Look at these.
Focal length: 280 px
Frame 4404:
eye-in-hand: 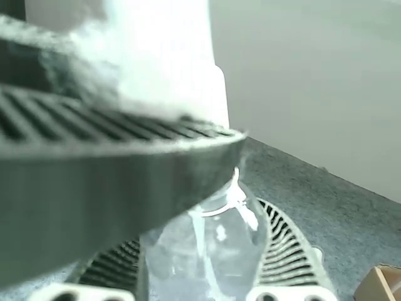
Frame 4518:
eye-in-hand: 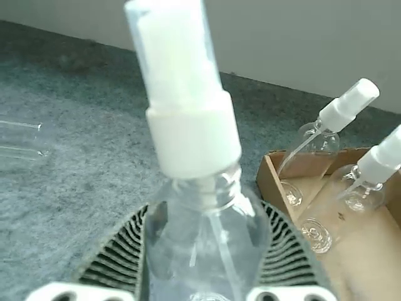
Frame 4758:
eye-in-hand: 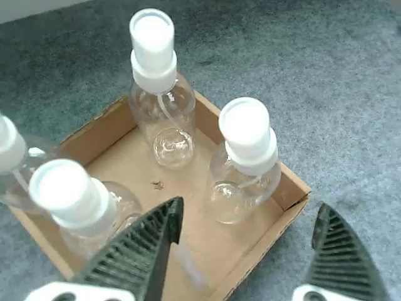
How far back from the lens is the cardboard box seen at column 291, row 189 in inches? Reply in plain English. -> The depth is 8.4 inches.
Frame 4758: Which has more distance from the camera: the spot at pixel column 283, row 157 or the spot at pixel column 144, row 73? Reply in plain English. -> The spot at pixel column 283, row 157 is deeper.
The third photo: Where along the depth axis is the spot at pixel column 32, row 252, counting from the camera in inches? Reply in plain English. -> Roughly 8.5 inches.
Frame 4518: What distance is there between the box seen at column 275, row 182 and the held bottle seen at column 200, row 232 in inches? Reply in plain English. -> Roughly 7.6 inches.
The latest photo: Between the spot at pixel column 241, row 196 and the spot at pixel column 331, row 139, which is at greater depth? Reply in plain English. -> That's the spot at pixel column 331, row 139.
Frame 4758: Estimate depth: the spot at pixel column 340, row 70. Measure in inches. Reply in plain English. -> About 12.1 inches.
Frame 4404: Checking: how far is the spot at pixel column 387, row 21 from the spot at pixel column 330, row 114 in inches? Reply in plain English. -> Approximately 5.3 inches.
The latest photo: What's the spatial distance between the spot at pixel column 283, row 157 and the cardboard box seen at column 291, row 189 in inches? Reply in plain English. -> Approximately 2.1 inches.
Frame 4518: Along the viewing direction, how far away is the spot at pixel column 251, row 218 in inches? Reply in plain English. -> That's 3.9 inches.
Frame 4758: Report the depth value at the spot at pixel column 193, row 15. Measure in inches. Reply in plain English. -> The spot at pixel column 193, row 15 sits about 13.0 inches away.
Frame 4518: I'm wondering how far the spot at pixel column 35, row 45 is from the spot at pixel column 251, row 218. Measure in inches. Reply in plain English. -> The distance is about 20.0 inches.
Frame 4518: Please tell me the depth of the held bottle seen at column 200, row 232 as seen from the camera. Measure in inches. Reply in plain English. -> Looks like 3.8 inches.
